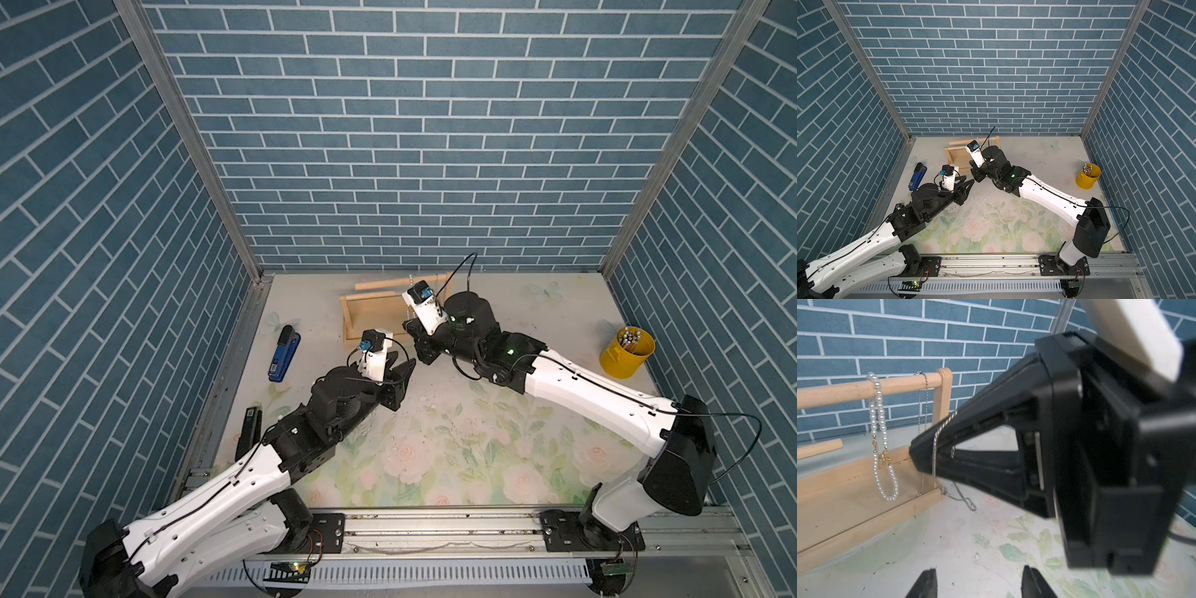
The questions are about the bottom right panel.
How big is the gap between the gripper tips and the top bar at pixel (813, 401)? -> 193 millimetres
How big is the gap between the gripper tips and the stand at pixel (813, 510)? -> 403 millimetres
